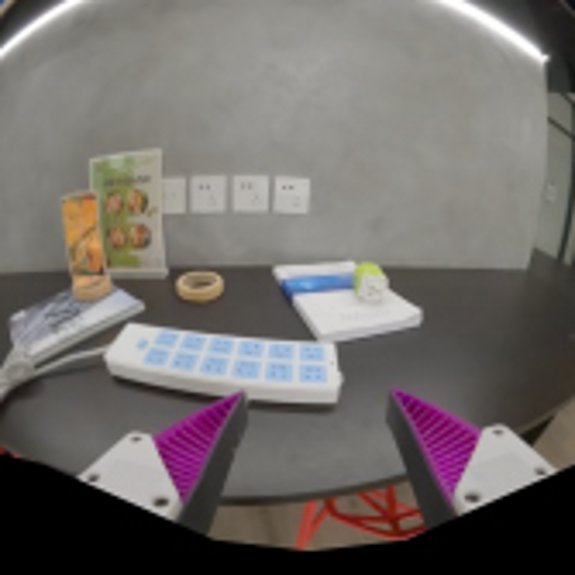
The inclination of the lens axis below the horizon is 25 deg.
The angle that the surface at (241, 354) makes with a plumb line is 88 deg.
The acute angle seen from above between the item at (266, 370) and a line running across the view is 4 deg.
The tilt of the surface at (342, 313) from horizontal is 1 deg.
